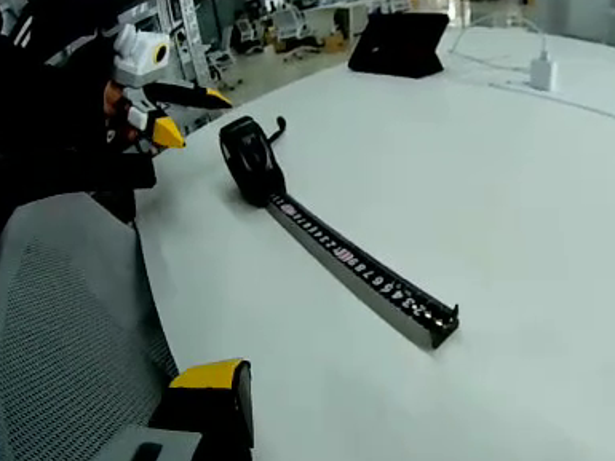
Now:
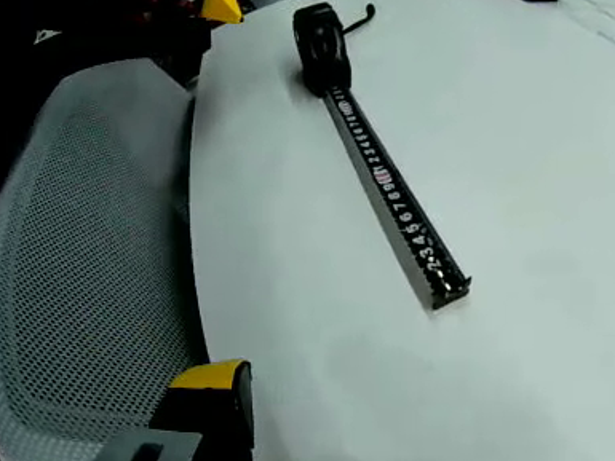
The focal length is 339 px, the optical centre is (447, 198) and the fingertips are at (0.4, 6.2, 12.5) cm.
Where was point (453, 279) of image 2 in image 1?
[442, 315]
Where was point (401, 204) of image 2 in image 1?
[370, 272]
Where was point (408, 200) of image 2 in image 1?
[374, 267]
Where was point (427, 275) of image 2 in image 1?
[417, 320]
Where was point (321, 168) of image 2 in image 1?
[282, 265]
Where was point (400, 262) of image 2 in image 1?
[384, 318]
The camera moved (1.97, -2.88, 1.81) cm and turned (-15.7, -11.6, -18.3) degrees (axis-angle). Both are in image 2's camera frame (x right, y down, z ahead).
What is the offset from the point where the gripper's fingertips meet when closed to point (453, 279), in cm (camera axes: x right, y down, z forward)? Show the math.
Same point in image 1: (442, 315)
Lens distortion: small
Without the rotation = (442, 315) rotated by (15.7, 11.6, 18.3) degrees = (488, 223)
Disparity in y = 223 - 279 = -56 px
Pixels from centre = 223 - 198 = 25 px
Depth = (focal length * move down - pixels from centre * move ahead) / disparity = (339 * (-2.88) - 25 * 1.81) / (-56) = (-976.32 - 45.25) / (-56) = -1021.57 / (-56) = 18.2 cm
Right of the camera ~ 0.3 cm
Down from the camera ~ 4.5 cm
From the fingertips = (right, down, depth) - fingertips = (0.3, 4.5, 18.2) - (0.4, 6.2, 12.5) = (-0.1, -1.7, 5.7) cm
Between the fingers? no
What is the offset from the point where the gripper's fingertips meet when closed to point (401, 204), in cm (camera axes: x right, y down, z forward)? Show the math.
Same point in image 1: (370, 272)
Lens distortion: small
Without the rotation = (370, 272) rotated by (15.7, 11.6, 18.3) degrees = (436, 162)
Disparity in y = 162 - 204 = -42 px
Pixels from centre = 162 - 198 = -36 px
Depth = (focal length * move down - pixels from centre * move ahead) / disparity = (339 * (-2.88) - (-36) * 1.81) / (-42) = (-976.32 - (-65.16)) / (-42) = -911.16 / (-42) = 21.7 cm
Right of the camera = (x - centre x) * depth / focal length = (401 - 447) * 21.7 / 339 = -2.9 cm
Down from the camera = (y - centre y) * depth / focal length = (204 - 198) * 21.7 / 339 = 0.4 cm
From the fingertips = (right, down, depth) - fingertips = (-2.9, 0.4, 21.7) - (0.4, 6.2, 12.5) = (-3.3, -5.8, 9.2) cm
Between the fingers? no
